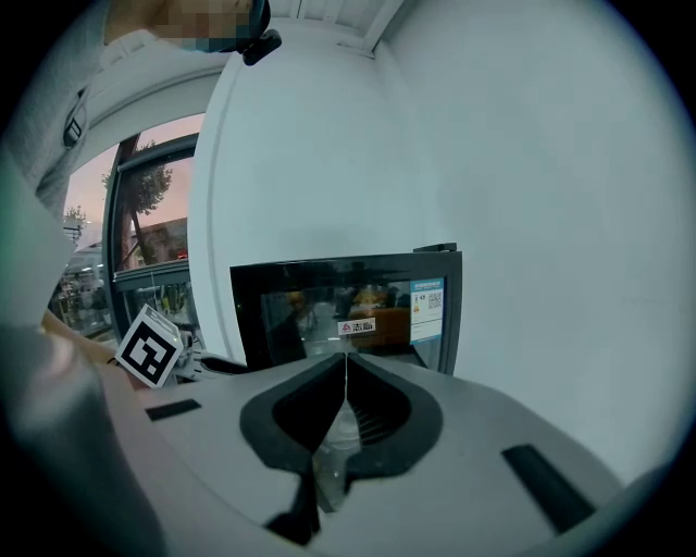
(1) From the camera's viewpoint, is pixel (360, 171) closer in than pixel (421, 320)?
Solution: No
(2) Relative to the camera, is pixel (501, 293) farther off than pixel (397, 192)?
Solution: No
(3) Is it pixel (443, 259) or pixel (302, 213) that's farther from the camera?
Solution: pixel (302, 213)
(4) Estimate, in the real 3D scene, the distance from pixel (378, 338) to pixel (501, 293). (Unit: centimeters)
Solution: 51.2
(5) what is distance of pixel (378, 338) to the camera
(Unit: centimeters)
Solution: 26.6
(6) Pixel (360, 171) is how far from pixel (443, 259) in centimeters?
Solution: 64.4
